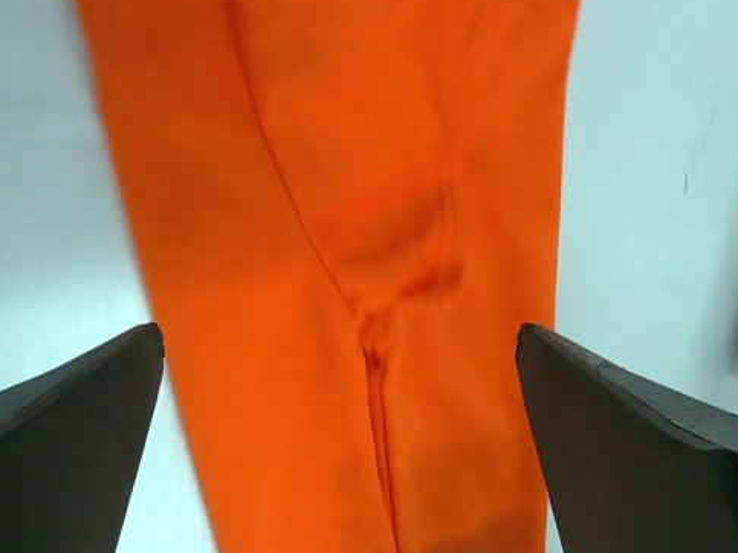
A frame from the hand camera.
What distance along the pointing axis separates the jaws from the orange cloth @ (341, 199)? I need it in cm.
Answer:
10.7 cm
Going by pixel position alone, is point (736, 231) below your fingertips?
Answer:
no
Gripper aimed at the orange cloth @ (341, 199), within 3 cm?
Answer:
no
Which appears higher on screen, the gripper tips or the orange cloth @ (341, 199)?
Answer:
the orange cloth @ (341, 199)
